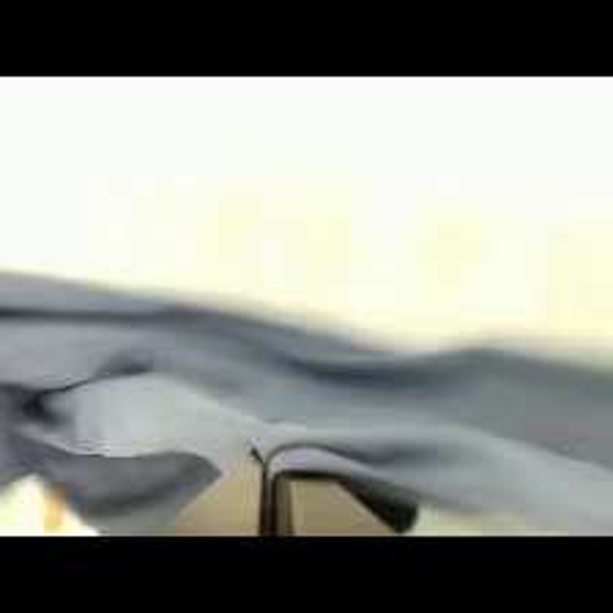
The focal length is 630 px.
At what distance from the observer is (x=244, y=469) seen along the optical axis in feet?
0.565

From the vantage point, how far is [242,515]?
0.144 meters

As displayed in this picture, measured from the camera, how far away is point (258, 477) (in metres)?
0.167

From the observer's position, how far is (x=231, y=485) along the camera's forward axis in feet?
0.522
